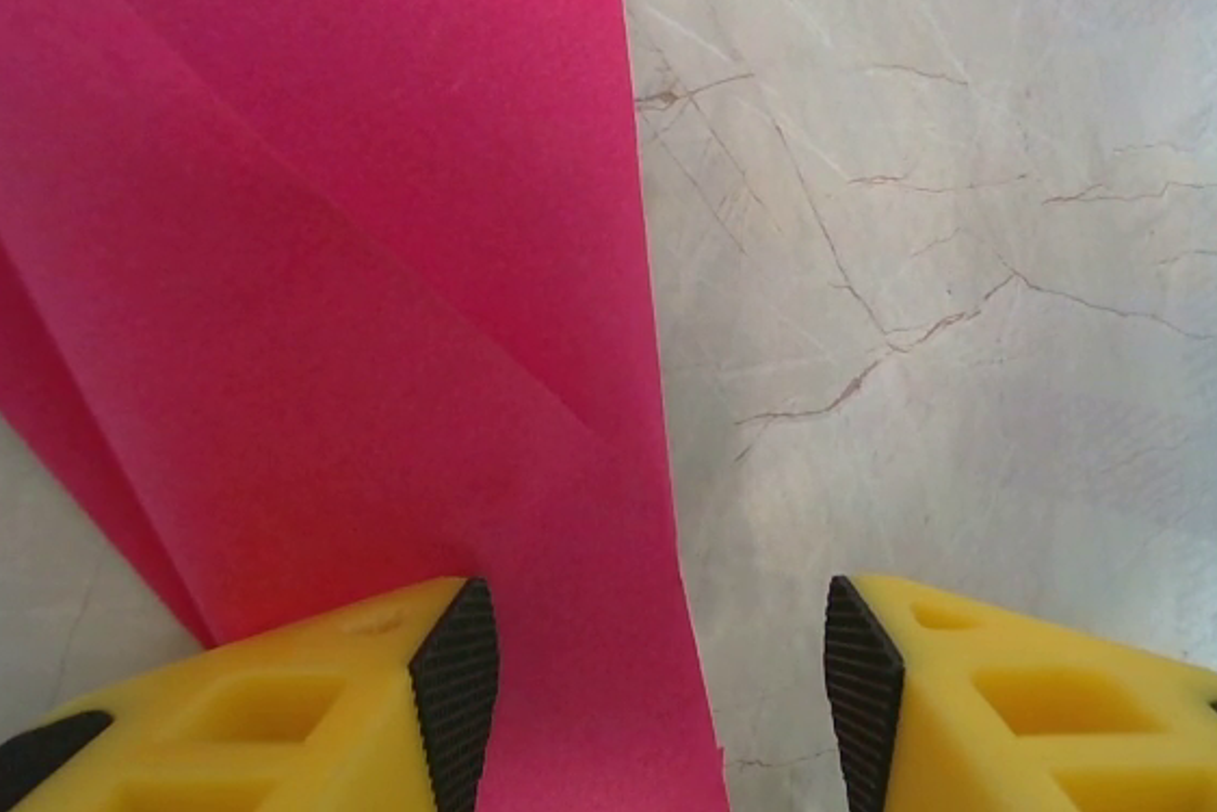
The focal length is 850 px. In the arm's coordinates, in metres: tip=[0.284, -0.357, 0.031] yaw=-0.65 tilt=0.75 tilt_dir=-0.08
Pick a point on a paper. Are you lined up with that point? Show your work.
Paper: at (310, 284)
Spot straight below the gripper: (593, 584)
Error right in the image ≈ -0.031 m
Error up in the image ≈ 0.038 m
Image right, in the arm's axes = (cos(yaw), sin(yaw)) = (cos(-0.65), sin(-0.65)) = (0.796, -0.605)
Image up, in the arm's axes = (-sin(yaw), cos(yaw)) = (0.605, 0.796)
Move = error right * image right + error up * image up = -0.031 * (0.796, -0.605) + 0.038 * (0.605, 0.796) = (-0.002, 0.049) m
New position = tip + move = (0.284, -0.357) + (-0.002, 0.049) = (0.282, -0.308) m
Distance to move = sqrt((-0.002)^2 + 0.049^2) = 0.049 m
Lined up (within 0.02 m)? 0.049 >= 0.02, so no
